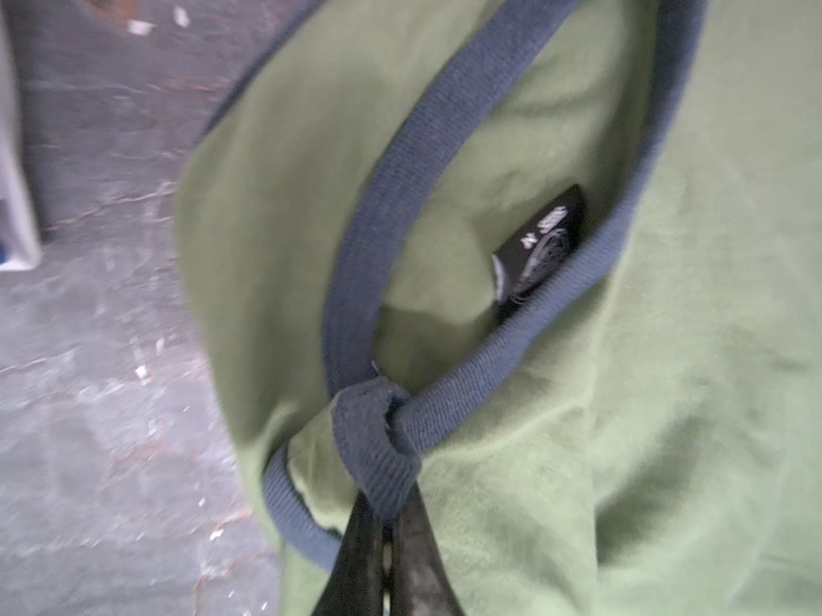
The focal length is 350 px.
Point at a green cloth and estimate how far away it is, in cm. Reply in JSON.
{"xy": [662, 481], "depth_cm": 13.3}
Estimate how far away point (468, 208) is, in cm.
11.8
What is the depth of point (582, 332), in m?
0.115
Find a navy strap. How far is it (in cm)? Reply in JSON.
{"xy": [478, 76], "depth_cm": 11.2}
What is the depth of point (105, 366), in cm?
13.2
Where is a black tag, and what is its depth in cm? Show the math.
Position in the image: (530, 256)
Opposite edges: (495, 290), (585, 201)
Apparent size = √((585 − 495)² + (290 − 201)²) = 127 px
Real size ≈ 4.1 cm
Depth = focal length × real size ÷ apparent size = 350 × 4.1 ÷ 127 = 11.3 cm
